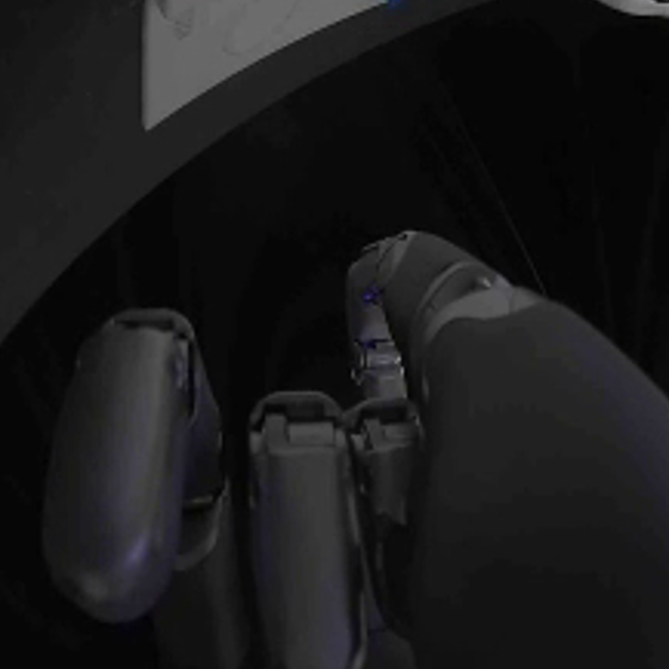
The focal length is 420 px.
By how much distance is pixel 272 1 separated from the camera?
10.25 inches

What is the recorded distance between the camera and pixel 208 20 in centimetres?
23.1

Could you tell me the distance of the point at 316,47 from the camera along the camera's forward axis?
16.46 inches

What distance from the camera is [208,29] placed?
0.785 feet

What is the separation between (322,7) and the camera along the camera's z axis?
31.5 centimetres

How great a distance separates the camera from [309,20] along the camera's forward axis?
32.3 cm
